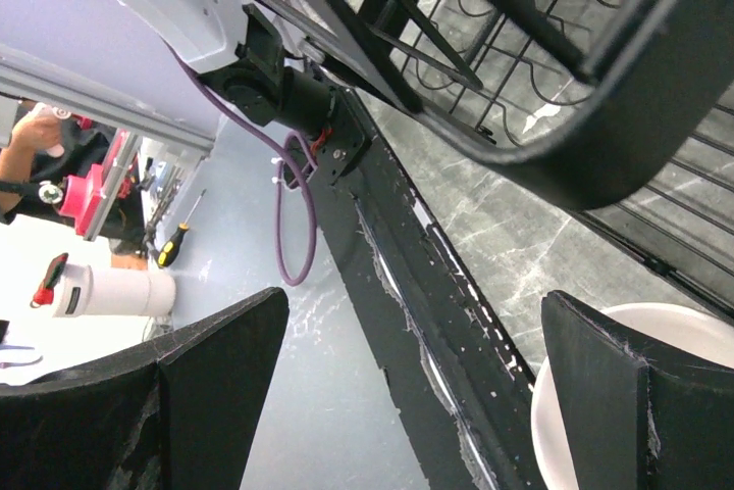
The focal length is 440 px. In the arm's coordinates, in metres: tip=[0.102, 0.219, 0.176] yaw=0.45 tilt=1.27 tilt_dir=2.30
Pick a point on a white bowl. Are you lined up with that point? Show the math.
White bowl: pixel (691, 331)
Going straight down, the gripper lands at: (607, 334)
Gap right in the picture ≈ 0.059 m
Gap up in the picture ≈ -0.007 m
Picture right, in the arm's axes = (cos(yaw), sin(yaw)) = (cos(0.45), sin(0.45)) = (0.900, 0.435)
Picture up, in the arm's axes = (-sin(yaw), cos(yaw)) = (-0.435, 0.900)
Move = gap right × picture right + gap up × picture up = 0.059 × (0.900, 0.435) + (-0.007) × (-0.435, 0.900) = (0.056, 0.019) m
Target = tip + move = (0.102, 0.219) + (0.056, 0.019) = (0.158, 0.238) m
Distance to move = √(0.056² + 0.019²) = 0.059 m
Lined up (within 0.02 m)? 0.059 ≥ 0.02, so no
